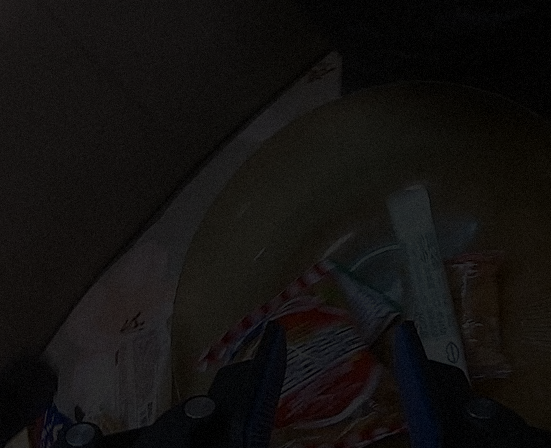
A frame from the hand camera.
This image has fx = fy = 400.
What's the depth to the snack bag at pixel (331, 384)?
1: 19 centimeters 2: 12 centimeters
1
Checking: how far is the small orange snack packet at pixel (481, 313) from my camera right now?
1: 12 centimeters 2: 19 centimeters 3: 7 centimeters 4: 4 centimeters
2
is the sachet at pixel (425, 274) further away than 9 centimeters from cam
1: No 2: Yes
2
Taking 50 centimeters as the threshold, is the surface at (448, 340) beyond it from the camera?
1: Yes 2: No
2
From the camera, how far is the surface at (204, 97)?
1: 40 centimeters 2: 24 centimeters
1
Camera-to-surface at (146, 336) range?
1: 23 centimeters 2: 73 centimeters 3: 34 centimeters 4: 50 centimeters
3
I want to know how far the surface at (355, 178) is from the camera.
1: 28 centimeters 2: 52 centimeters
1
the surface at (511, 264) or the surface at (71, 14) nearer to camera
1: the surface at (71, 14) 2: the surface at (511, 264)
2
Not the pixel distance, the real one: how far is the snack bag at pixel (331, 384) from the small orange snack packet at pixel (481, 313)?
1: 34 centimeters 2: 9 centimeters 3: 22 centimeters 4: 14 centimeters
2
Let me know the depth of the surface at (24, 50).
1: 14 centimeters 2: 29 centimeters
2
